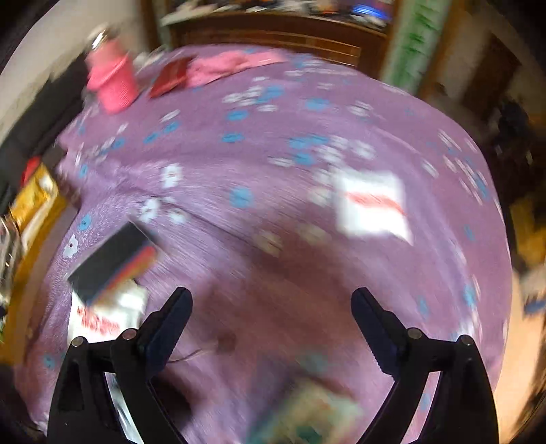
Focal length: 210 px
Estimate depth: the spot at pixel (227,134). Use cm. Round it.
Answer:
Roughly 24 cm.
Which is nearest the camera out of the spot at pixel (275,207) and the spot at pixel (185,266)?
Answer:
The spot at pixel (185,266).
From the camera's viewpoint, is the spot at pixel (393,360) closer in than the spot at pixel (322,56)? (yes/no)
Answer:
Yes.
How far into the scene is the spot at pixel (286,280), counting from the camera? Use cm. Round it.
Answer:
Roughly 16 cm.
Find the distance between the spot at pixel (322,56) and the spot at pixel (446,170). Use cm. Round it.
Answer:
Roughly 84 cm.
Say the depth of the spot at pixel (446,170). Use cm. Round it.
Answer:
Roughly 24 cm.
